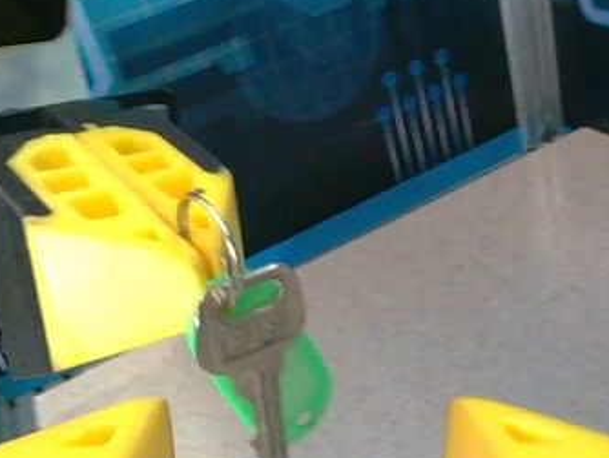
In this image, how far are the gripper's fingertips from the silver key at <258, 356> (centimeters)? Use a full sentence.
From the fingertips, the distance to the silver key at <258, 356> comes to 4.6 cm.

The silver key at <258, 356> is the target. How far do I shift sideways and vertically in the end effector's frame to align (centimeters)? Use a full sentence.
The sideways and vertical offset from the gripper's axis to the silver key at <258, 356> is 0.9 cm left and 2.1 cm down.

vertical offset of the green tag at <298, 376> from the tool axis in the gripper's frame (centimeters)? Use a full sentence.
The up/down offset of the green tag at <298, 376> from the tool axis, in the gripper's frame, is 2.8 cm down.

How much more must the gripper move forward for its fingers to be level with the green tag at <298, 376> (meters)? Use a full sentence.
The axial distance from the jaws to the green tag at <298, 376> is 0.042 m.

